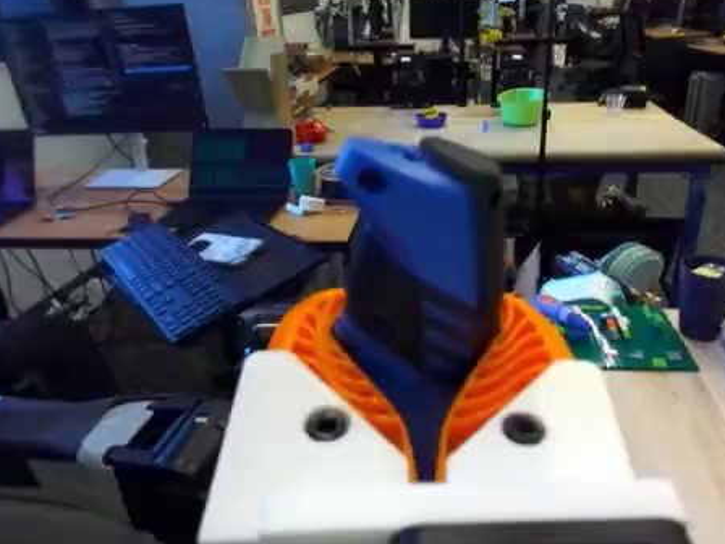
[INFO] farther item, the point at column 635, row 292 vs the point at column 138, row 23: the point at column 138, row 23
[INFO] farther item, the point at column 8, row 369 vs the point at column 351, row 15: the point at column 351, row 15
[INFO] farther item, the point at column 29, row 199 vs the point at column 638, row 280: the point at column 29, row 199
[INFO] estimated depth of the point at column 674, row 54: 13.9 feet
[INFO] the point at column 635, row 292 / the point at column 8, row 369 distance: 4.9 feet
